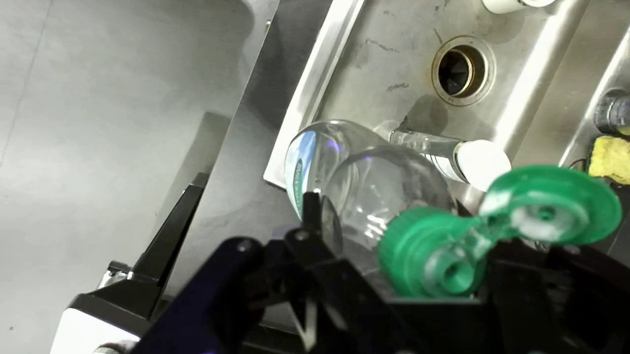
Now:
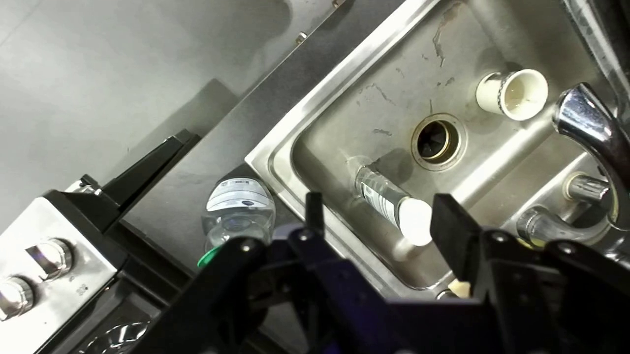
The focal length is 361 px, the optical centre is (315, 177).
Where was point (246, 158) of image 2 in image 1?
[265, 176]
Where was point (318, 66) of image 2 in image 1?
[299, 42]
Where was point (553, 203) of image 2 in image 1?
[628, 80]
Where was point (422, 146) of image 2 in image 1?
[446, 83]
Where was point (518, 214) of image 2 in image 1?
[590, 109]
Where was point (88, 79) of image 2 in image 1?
[91, 164]
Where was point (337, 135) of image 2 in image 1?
[351, 111]
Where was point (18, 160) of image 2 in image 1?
[63, 266]
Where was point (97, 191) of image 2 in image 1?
[129, 275]
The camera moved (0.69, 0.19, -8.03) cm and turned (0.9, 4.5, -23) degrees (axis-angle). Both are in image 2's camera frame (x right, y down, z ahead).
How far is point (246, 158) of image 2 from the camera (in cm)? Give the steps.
Same point in image 1: (265, 176)
Lens distortion: small
Without the rotation = (265, 176) rotated by (-0.9, -4.5, 23) degrees = (240, 156)
Disparity in x = 240 − 246 = -6 px, too small to triangulate
Depth by eye ≈ 52.3 cm
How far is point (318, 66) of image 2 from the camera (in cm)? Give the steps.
Same point in image 1: (299, 42)
Lens distortion: small
Without the rotation = (299, 42) rotated by (-0.9, -4.5, 23) degrees = (324, 47)
Disparity in y = 47 − 66 = -19 px
Pixels from centre = 47 − 177 = -130 px
Depth = (focal length × move down − pixels from centre × move ahead) ÷ disparity = (361 × 0.19 − (-130) × (-8.03)) ÷ (-19) = (68.59 − 1043.9) ÷ (-19) = -975.31 ÷ (-19) = 51.3 cm
